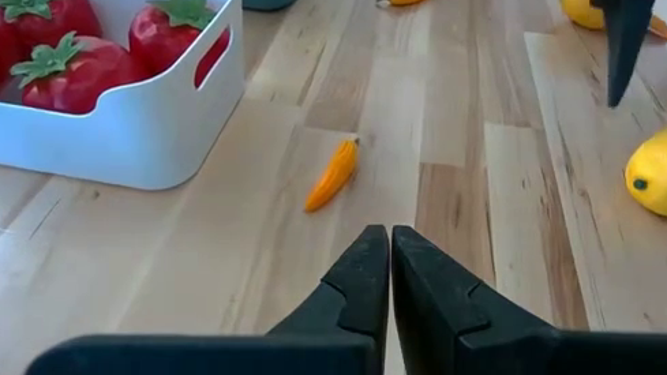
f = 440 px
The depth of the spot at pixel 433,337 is 7.1cm.
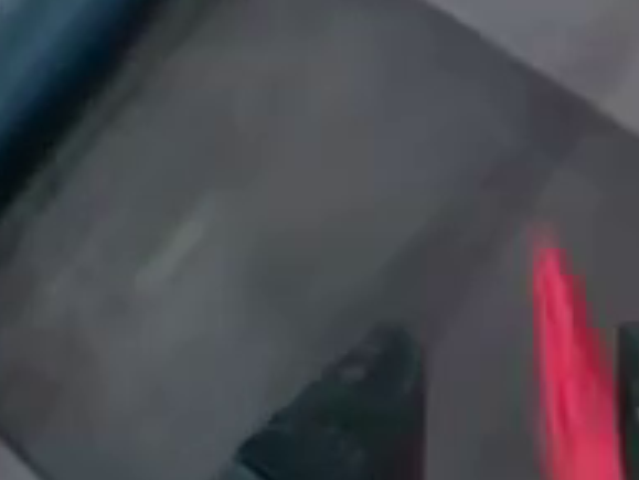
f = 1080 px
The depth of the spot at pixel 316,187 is 21.3cm.
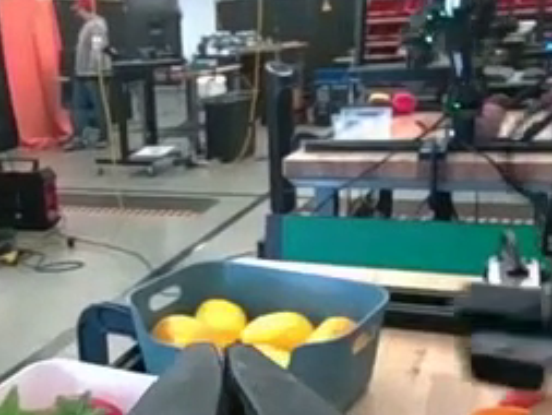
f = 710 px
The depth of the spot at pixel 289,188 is 207.3cm.
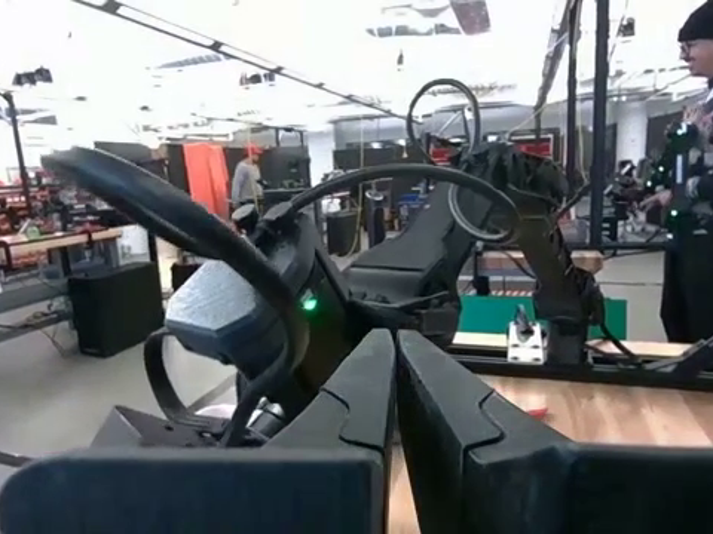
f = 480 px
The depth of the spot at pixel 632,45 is 427.7cm.
